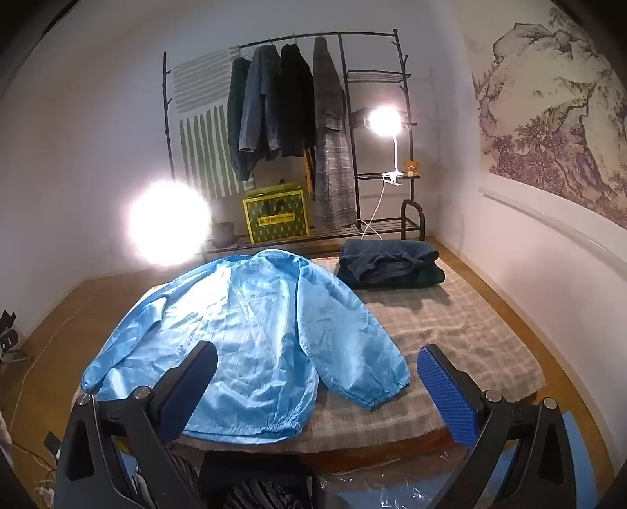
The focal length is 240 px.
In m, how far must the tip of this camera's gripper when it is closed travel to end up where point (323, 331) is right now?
0.415

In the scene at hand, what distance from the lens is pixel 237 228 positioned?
1.471 meters

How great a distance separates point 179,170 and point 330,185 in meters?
0.939

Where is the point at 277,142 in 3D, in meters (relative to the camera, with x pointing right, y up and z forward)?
(-0.173, 0.614, 1.019)

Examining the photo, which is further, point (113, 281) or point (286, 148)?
point (113, 281)

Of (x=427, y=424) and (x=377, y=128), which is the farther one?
(x=377, y=128)

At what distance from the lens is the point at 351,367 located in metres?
0.424

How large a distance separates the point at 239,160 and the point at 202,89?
602mm

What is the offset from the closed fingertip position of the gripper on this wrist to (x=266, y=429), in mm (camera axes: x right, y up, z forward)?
(-77, -217, 195)

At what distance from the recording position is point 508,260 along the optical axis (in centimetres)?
93.2

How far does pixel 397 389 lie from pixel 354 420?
95mm

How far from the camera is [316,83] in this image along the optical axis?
854mm

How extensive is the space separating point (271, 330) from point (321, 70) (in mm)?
1116

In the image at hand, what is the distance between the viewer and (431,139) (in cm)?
144.2

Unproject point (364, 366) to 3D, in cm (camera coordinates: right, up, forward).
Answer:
(9.3, -17.4, 41.4)

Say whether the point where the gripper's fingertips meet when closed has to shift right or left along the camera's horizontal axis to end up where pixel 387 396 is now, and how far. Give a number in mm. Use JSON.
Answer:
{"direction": "right", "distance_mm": 126}

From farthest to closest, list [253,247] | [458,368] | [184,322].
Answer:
[253,247] → [184,322] → [458,368]

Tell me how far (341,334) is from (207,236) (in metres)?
1.204

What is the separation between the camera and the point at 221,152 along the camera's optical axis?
1179 millimetres

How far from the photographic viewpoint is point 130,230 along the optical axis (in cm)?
168.7

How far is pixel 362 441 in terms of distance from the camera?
31.2 centimetres

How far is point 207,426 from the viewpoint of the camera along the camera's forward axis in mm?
326

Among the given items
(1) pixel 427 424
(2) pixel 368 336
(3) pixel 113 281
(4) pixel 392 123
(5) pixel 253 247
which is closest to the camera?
(1) pixel 427 424

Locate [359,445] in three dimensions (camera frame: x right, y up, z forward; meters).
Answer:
(0.074, -0.278, 0.310)

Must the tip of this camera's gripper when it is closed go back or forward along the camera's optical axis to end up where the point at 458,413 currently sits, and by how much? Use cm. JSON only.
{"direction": "back", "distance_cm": 6.1}

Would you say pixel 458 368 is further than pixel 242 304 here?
No

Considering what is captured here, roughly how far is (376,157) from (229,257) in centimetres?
109.7
